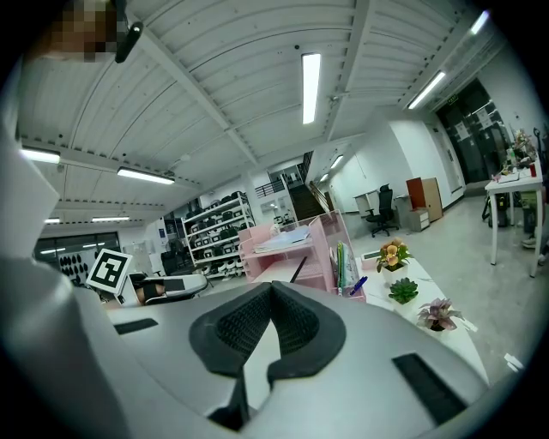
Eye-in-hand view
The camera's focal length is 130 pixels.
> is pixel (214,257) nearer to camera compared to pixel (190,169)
no
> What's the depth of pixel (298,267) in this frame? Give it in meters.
~0.39 meters
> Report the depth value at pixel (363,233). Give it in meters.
~2.97 meters
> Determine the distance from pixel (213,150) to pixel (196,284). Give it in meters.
~2.99 meters
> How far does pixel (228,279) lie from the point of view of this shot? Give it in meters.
~3.02 meters
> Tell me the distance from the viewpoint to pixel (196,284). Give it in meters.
~0.20 meters
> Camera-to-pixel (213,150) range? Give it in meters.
~2.47 meters
